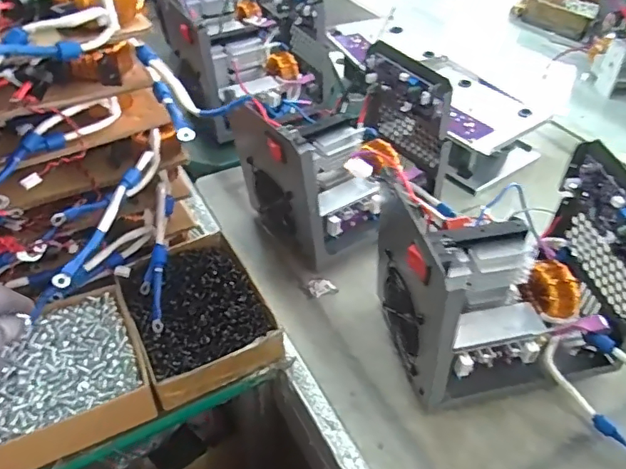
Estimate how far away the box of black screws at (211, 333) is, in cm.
55.7
